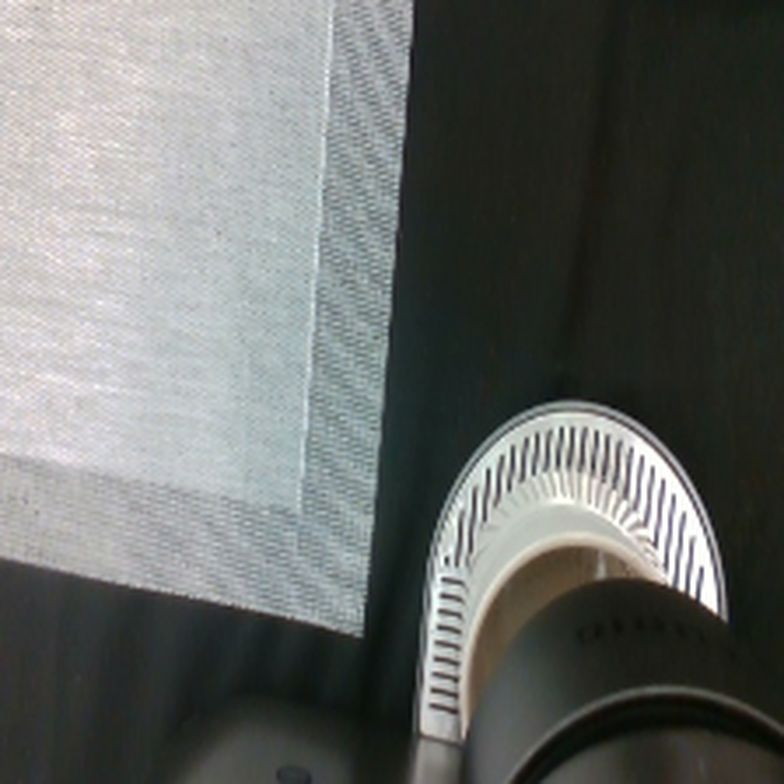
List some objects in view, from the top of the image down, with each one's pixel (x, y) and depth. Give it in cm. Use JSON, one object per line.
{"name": "silver woven placemat", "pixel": [197, 201], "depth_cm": 47.1}
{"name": "white slotted round object", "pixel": [561, 477], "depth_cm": 42.7}
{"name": "black cylindrical object", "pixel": [617, 680], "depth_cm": 20.2}

